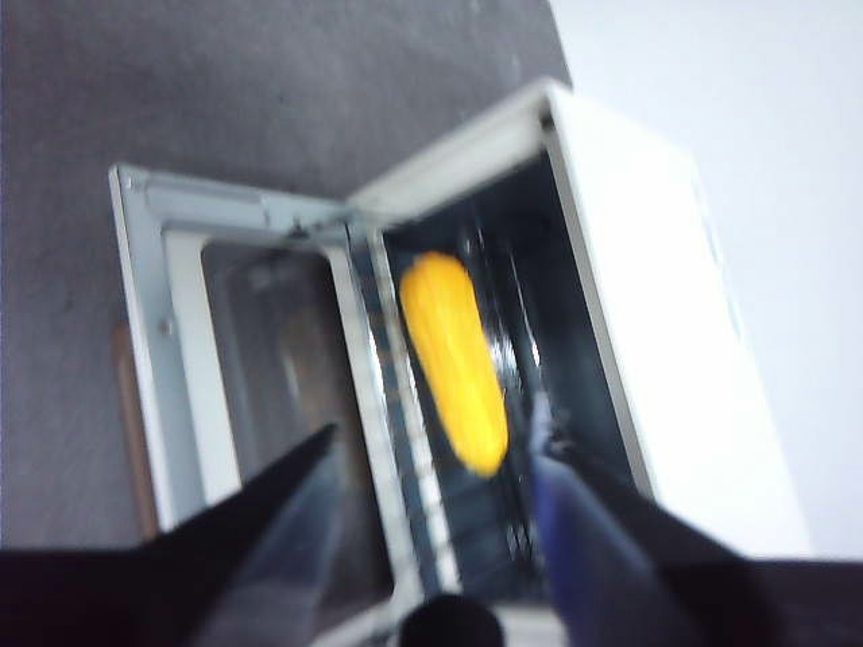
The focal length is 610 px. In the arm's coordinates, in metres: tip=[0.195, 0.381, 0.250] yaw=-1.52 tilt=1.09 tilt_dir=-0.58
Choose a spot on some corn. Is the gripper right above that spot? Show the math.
Corn: pixel (456, 363)
Where the gripper would land: (40, 517)
Error right in the picture ~ 0.158 m
Error up in the picture ~ 0.093 m
Picture right, in the arm's axes = (cos(yaw), sin(yaw)) = (cos(-1.52), sin(-1.52)) = (0.051, -0.999)
Picture up, in the arm's axes = (-sin(yaw), cos(yaw)) = (0.999, 0.051)
Move = error right * picture right + error up * picture up = 0.158 * (0.051, -0.999) + 0.093 * (0.999, 0.051) = (0.101, -0.153) m
Goal = tip + move = (0.195, 0.381) + (0.101, -0.153) = (0.296, 0.228) m
Length of the move = sqrt(0.101**2 + (-0.153)**2) = 0.183 m
Lined up (within 0.02 m)? 0.183 >= 0.02, so no
